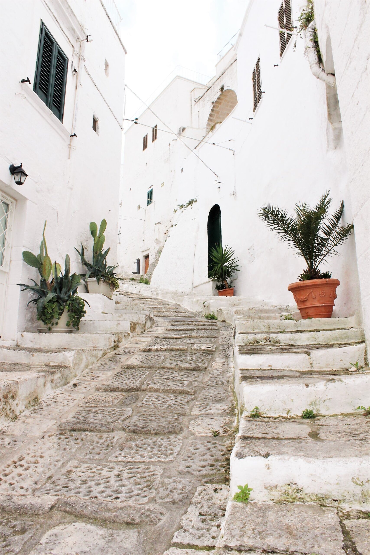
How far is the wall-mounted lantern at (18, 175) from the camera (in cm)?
402.0
